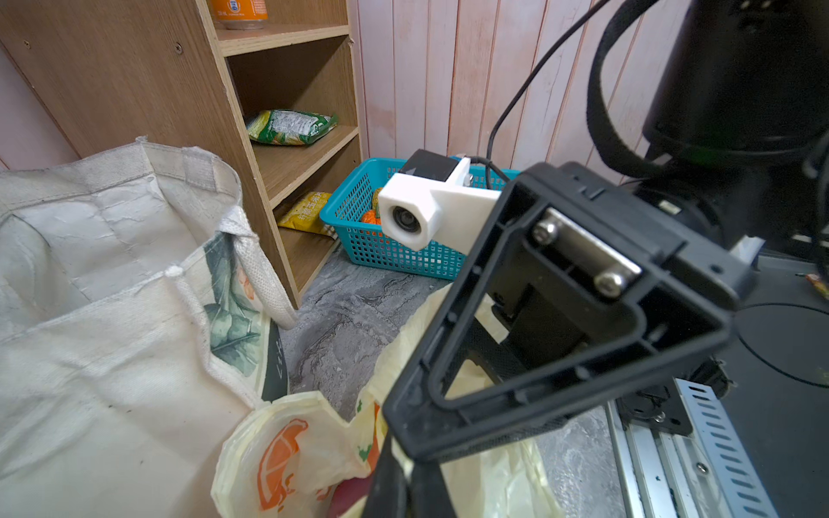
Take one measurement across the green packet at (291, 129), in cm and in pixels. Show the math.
True size: about 5.8 cm
Endpoints: (290, 145), (293, 111)
Size in the image = sqrt((293 - 290)^2 + (145 - 111)^2) = 34 px
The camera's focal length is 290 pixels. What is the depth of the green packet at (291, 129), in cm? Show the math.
Distance from the camera = focal length * true size / size in the image = 290 * 5.8 / 34 = 49.5 cm
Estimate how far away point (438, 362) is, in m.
0.084
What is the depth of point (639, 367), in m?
0.070
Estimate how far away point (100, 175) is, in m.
0.274
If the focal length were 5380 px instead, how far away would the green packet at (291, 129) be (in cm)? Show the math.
Distance from the camera = focal length * true size / size in the image = 5380 * 5.8 / 34 = 917.8 cm
